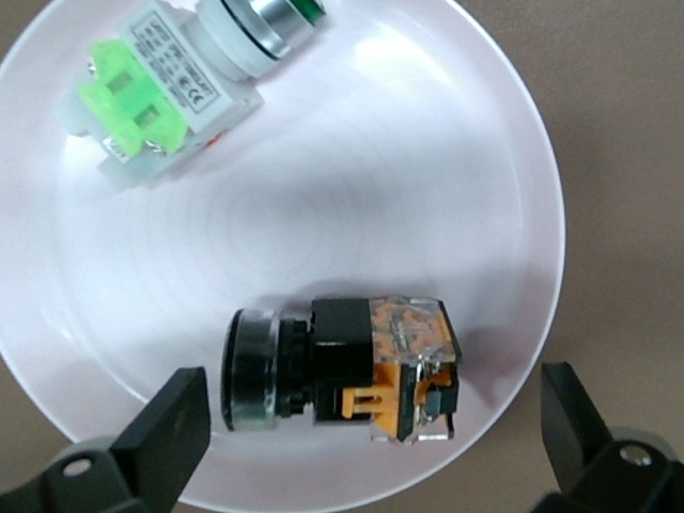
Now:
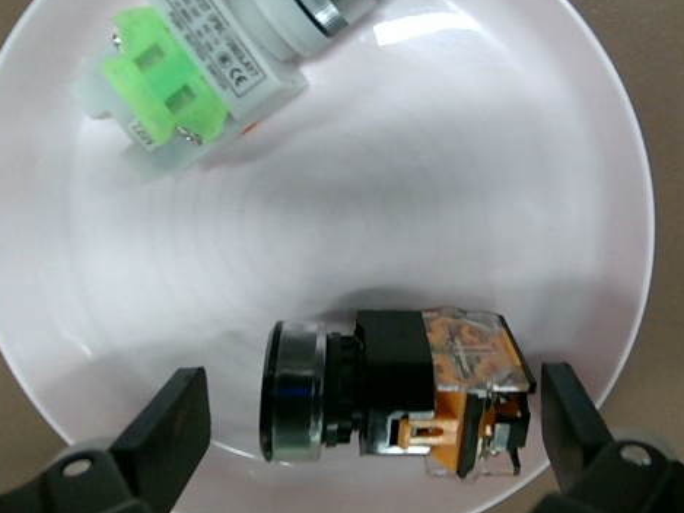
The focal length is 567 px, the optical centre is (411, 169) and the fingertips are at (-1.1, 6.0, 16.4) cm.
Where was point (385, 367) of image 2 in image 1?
[330, 345]
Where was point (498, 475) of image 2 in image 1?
[434, 439]
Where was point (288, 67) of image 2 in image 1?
[242, 87]
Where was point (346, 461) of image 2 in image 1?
[301, 431]
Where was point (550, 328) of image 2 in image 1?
[486, 311]
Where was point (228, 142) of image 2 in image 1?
[193, 153]
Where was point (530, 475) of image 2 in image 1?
[468, 442]
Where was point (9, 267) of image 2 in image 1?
[5, 274]
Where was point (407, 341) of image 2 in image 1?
[352, 323]
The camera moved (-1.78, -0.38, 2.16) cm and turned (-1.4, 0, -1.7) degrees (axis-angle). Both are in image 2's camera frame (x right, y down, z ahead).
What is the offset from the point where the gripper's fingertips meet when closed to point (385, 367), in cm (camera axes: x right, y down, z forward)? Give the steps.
Same point in image 1: (330, 345)
Lens distortion: small
Corrected for the turn = (330, 345) rotated by (1.4, 0, 1.7) degrees = (326, 327)
Disparity in x = 326 − 385 = -59 px
Pixels from centre = 326 − 411 = -85 px
Depth = (focal length × move right − pixels from centre × move ahead) ÷ disparity = (567 × (-1.78) − (-85) × 2.16) ÷ (-59) = (-1009.26 − (-183.6)) ÷ (-59) = -825.66 ÷ (-59) = 14.0 cm
Right of the camera = (x − centre x) × depth ÷ focal length = (385 − 411) × 14.0 ÷ 567 = -0.6 cm
Down from the camera = (y − centre y) × depth ÷ focal length = (367 − 169) × 14.0 ÷ 567 = 4.9 cm
From the fingertips = (right, down, depth) − fingertips = (-0.6, 4.9, 14.0) − (-1.1, 6.0, 16.4) = (0.5, -1.1, -2.4) cm
Would the fingertips close on that exact spot? maybe
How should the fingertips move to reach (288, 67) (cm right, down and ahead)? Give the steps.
Same point in image 1: (242, 87)
Lens distortion: small
Corrected for the turn = (242, 87) rotated by (1.4, 0, 1.7) degrees = (244, 68)
Disparity in x = 244 − 288 = -44 px
Pixels from centre = 244 − 411 = -167 px
Depth = (focal length × move right − pixels from centre × move ahead) ÷ disparity = (567 × (-1.78) − (-167) × 2.16) ÷ (-44) = (-1009.26 − (-360.72)) ÷ (-44) = -648.54 ÷ (-44) = 14.7 cm
Right of the camera = (x − centre x) × depth ÷ focal length = (288 − 411) × 14.7 ÷ 567 = -3.2 cm
Down from the camera = (y − centre y) × depth ÷ focal length = (67 − 169) × 14.7 ÷ 567 = -2.6 cm
From the fingertips = (right, down, depth) − fingertips = (-3.2, -2.6, 14.7) − (-1.1, 6.0, 16.4) = (-2.1, -8.6, -1.7) cm
Would the fingertips close on that exact spot? no
